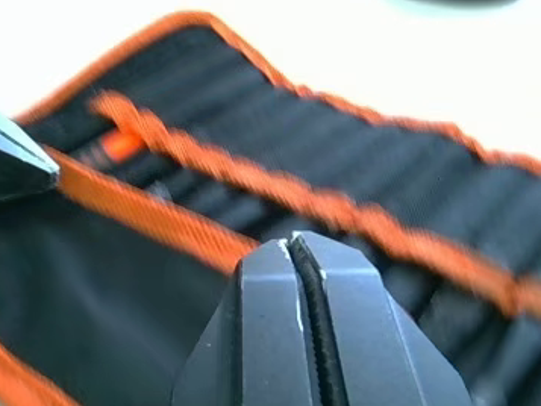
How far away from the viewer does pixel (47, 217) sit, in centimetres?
17.2
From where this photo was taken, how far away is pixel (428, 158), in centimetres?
19.9
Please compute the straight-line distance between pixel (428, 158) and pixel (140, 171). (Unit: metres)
0.094
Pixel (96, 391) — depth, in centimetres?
12.7
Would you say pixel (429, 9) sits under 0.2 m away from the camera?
No.
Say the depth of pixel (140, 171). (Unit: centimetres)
18.8
